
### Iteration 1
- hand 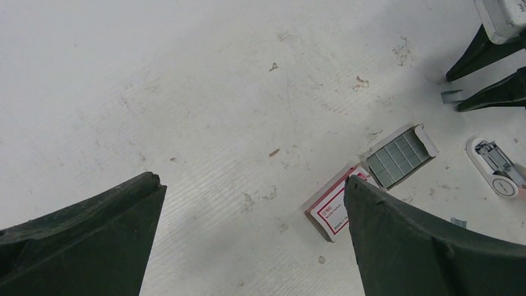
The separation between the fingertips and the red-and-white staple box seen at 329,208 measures 153 mm.

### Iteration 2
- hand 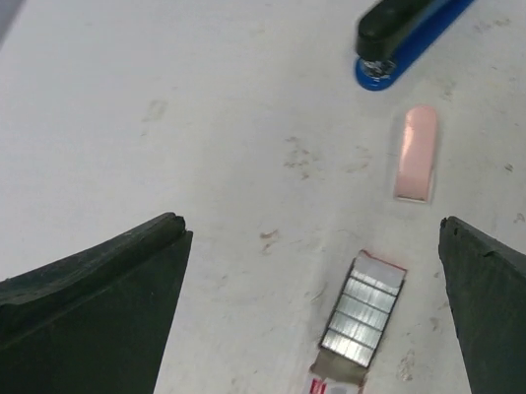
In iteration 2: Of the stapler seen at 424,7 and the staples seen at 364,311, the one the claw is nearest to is the staples.
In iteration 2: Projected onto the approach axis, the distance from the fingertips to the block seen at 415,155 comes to 134 mm.
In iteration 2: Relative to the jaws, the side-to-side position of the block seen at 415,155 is 71 mm right.
